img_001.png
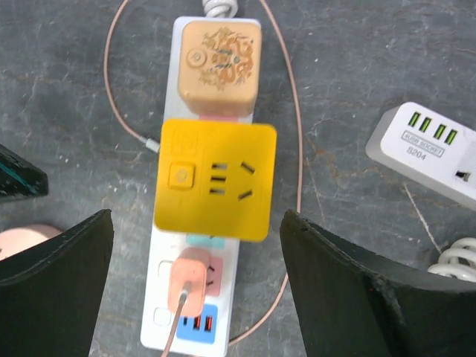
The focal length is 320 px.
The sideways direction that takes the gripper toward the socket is right.
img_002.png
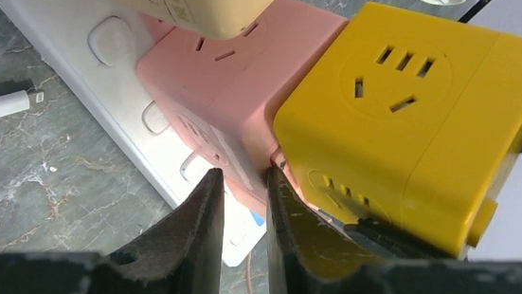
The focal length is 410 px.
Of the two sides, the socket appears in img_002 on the right.
